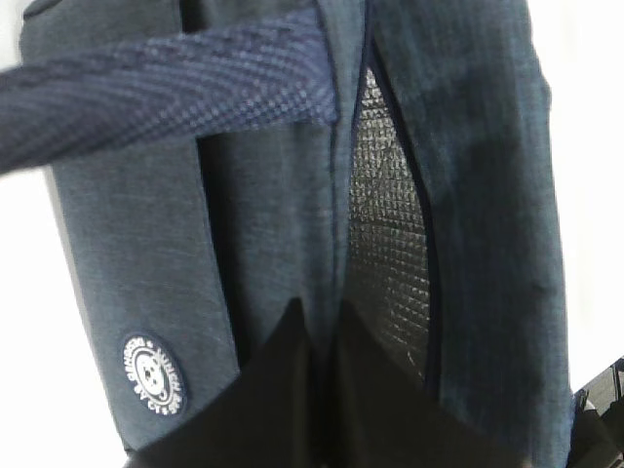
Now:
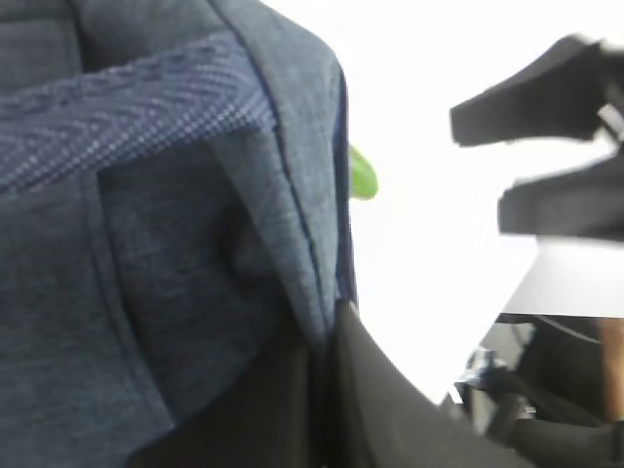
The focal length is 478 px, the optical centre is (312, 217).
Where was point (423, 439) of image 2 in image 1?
on the gripper
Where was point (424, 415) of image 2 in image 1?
on the gripper
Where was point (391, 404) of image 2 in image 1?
on the gripper
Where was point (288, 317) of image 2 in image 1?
on the gripper
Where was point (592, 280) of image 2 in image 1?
out of view
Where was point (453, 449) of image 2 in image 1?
on the gripper
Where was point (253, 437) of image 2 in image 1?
on the gripper
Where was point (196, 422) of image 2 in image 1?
on the gripper
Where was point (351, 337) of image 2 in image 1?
on the gripper
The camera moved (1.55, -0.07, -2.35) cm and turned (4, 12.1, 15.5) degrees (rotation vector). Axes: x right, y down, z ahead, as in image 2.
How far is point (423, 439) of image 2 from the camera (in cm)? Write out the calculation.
Match in image 1: it moves with the camera, so can't triangulate
Depth ≈ 6.3 cm
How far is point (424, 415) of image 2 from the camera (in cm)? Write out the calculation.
Match in image 1: it moves with the camera, so can't triangulate
Depth ≈ 7.0 cm
